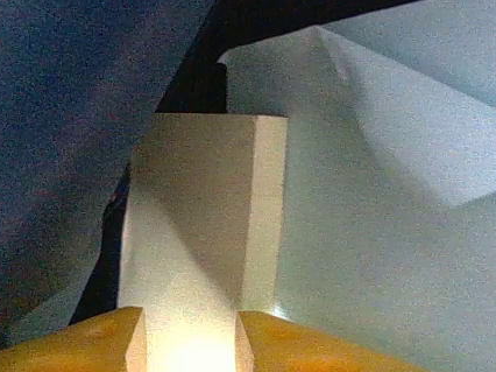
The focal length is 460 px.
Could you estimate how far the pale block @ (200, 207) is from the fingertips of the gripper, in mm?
About 29 mm.
